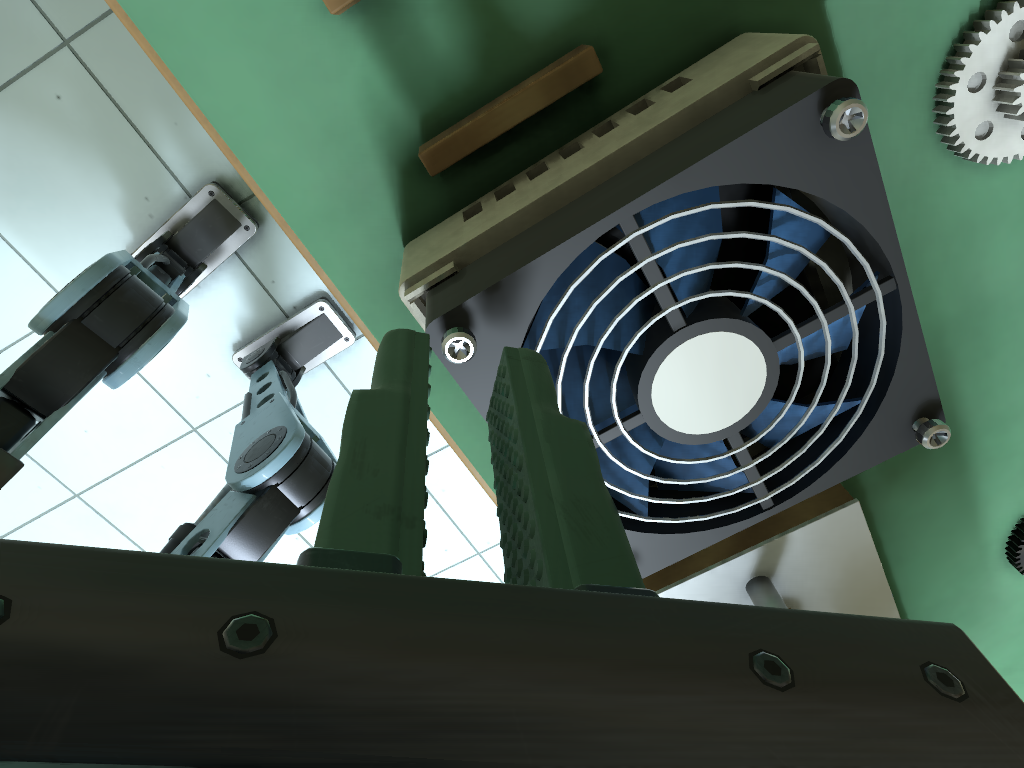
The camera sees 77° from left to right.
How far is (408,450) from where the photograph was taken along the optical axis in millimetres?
105

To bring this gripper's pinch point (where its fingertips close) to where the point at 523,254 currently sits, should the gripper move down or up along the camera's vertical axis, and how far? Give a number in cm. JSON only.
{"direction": "up", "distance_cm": 3.2}

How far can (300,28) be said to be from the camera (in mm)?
187

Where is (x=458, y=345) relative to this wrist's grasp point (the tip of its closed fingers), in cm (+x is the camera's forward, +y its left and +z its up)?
(1.3, 0.1, 0.8)

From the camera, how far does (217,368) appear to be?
3.612 ft

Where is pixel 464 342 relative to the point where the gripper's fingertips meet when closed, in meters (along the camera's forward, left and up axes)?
(0.012, 0.000, 0.009)

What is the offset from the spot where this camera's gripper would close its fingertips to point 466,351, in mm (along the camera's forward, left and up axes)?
(14, -1, 6)

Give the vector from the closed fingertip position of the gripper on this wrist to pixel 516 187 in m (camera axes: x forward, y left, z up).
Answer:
(0.046, -0.014, 0.059)

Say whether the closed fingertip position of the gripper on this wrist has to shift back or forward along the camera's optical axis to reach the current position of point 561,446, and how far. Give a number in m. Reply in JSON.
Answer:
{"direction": "back", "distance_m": 0.037}

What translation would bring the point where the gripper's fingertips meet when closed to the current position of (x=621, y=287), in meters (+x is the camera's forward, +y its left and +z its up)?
(0.033, -0.044, 0.026)

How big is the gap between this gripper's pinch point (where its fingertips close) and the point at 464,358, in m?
0.013

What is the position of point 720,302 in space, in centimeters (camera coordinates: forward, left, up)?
(18.6, -6.1, 2.4)

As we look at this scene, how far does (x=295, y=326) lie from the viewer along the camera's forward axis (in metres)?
1.053

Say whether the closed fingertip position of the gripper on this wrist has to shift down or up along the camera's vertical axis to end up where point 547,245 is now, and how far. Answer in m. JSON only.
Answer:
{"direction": "up", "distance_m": 0.034}

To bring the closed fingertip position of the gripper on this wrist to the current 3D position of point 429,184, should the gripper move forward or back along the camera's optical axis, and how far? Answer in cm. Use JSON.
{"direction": "forward", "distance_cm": 6.0}

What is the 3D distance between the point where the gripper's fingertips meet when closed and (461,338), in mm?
13

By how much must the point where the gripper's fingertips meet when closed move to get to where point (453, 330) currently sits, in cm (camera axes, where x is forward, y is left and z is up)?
(1.0, 0.2, 1.2)
